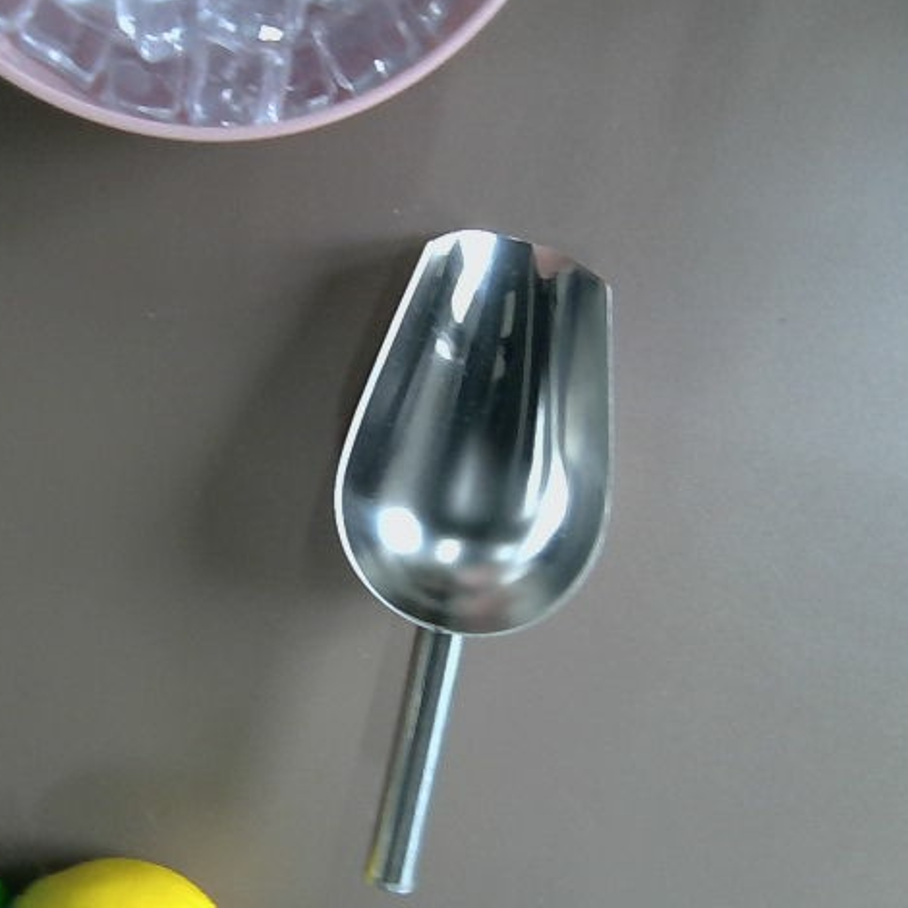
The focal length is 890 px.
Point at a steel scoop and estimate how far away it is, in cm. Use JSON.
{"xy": [478, 453], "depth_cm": 34.0}
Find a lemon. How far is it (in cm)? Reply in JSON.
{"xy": [134, 879], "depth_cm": 34.9}
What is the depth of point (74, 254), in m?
0.326
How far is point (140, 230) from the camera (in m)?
0.327
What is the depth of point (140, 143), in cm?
32.4
